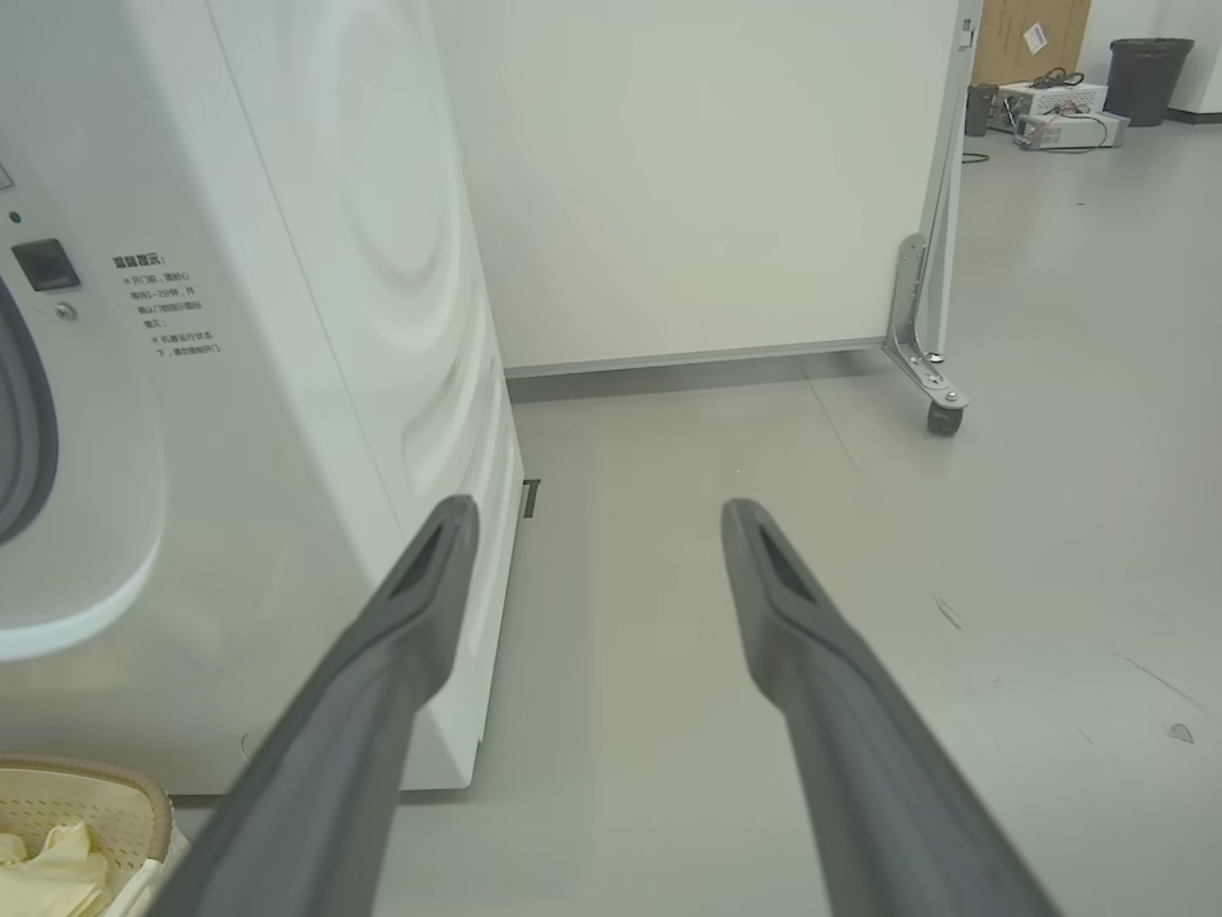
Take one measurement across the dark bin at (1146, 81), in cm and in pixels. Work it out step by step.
True size ≈ 20.9 cm
Edges: (1109, 78), (1175, 84)
Apparent size = √((1175 - 1109)² + (84 - 78)²) = 66 px
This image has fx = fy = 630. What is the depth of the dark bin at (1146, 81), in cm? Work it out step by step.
Depth = focal length · true size / apparent size = 630 · 20.9 / 66 = 199.5 cm
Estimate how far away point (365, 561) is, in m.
0.32
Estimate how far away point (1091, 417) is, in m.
0.78
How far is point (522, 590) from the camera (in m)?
0.65
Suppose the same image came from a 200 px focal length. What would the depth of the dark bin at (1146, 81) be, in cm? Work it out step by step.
Depth = focal length · true size / apparent size = 200 · 20.9 / 66 = 63.3 cm
